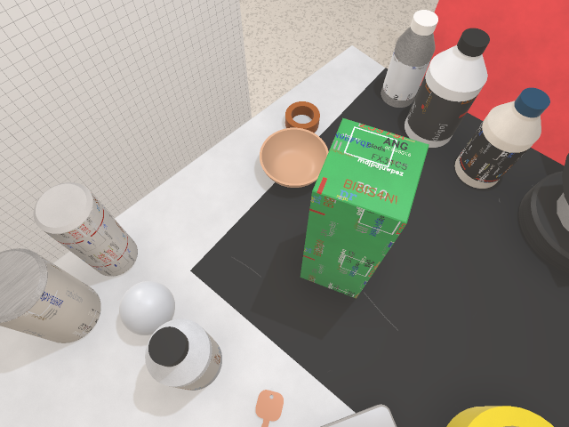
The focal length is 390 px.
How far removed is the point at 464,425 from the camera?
1.190 ft

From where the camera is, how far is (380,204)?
27.6cm

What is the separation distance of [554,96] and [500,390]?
1.984 ft

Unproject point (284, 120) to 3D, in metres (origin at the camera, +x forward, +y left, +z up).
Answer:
(0.571, -0.001, 0.135)

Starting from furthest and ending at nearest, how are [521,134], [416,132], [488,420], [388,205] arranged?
1. [416,132]
2. [521,134]
3. [488,420]
4. [388,205]

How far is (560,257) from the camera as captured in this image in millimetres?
452

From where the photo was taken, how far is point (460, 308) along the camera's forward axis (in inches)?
17.74

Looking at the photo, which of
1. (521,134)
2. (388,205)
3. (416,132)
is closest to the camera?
(388,205)

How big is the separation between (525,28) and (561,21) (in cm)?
5.8

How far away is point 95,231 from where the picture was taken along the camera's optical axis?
0.38 m

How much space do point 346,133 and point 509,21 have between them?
630mm

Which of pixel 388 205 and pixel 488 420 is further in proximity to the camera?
pixel 488 420

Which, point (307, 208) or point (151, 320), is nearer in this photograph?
point (151, 320)

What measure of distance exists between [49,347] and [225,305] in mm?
195

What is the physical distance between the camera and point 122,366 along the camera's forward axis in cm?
42.1

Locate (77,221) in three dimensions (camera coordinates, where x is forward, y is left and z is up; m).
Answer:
(0.351, 0.185, -0.007)

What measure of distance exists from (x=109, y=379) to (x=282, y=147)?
0.34 m

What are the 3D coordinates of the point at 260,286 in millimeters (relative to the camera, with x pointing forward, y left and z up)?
(460, 28, -86)

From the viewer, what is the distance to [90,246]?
0.39 meters

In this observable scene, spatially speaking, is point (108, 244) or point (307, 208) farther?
point (307, 208)

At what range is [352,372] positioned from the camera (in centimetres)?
42.0

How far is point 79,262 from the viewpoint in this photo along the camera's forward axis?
472 mm

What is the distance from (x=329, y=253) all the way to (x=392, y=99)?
1.017 feet
